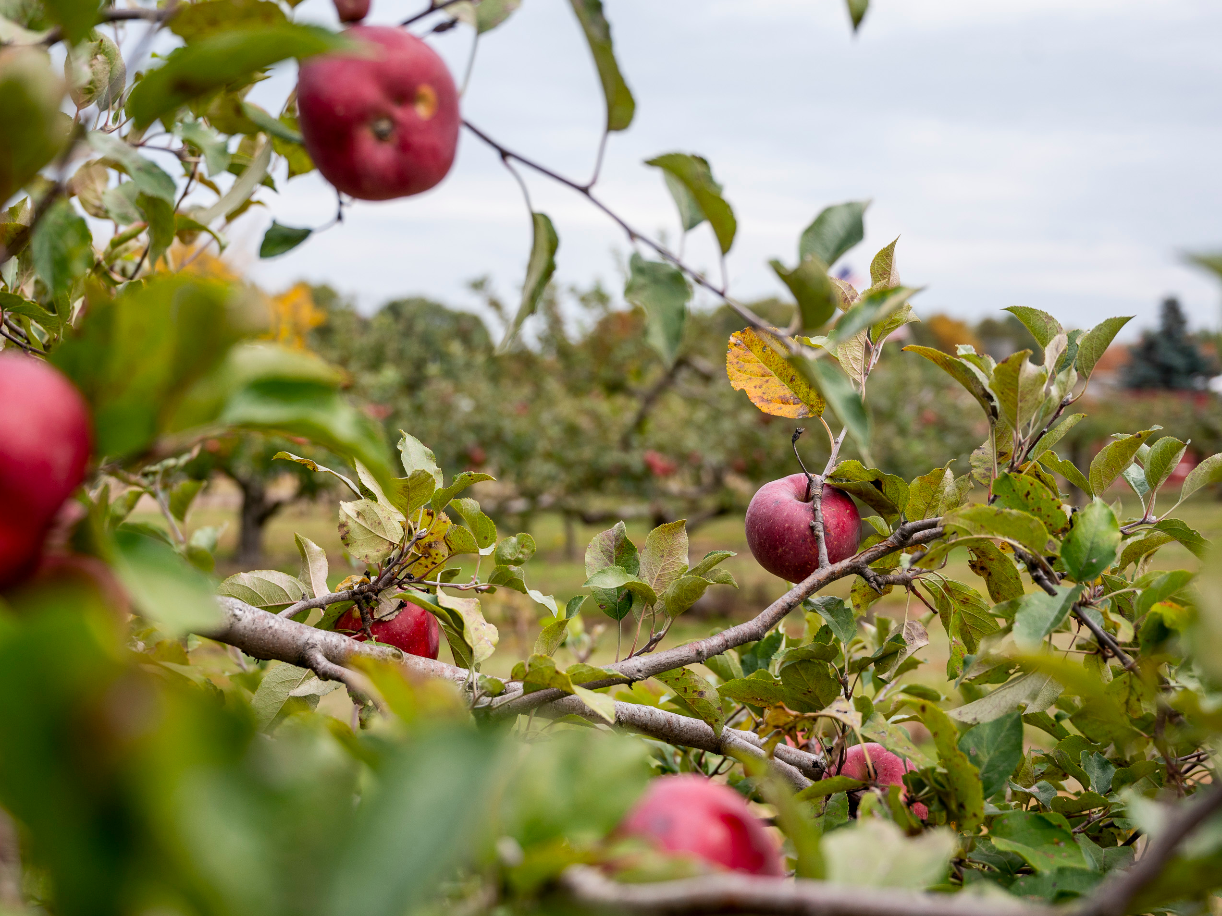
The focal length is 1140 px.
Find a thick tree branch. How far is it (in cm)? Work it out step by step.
Pixel: (340, 652)
Edges: (223, 626), (824, 764)
Span in the image = √((824 - 223)² + (764 - 626)²) = 617 px
Actual span ≈ 33.6 cm
Distance from the camera = focal length · actual span / span in the image = 1140 · 33.6 / 617 = 62.1 cm
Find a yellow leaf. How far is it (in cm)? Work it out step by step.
Pixel: (770, 378)
Edges: (731, 342), (811, 415)
Span in the image = √((811 - 731)² + (415 - 342)²) = 108 px
Actual span ≈ 7.1 cm
Distance from the camera = focal length · actual span / span in the image = 1140 · 7.1 / 108 = 74.9 cm
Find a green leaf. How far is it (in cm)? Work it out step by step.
Pixel: (222, 67)
Edges: (127, 101), (334, 35)
Span in the image = √((334 - 127)² + (101 - 35)²) = 217 px
Actual span ≈ 7.5 cm
Distance from the camera = focal length · actual span / span in the image = 1140 · 7.5 / 217 = 39.4 cm
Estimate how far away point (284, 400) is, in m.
0.382
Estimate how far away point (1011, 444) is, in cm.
69.8
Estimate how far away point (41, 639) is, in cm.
28.0
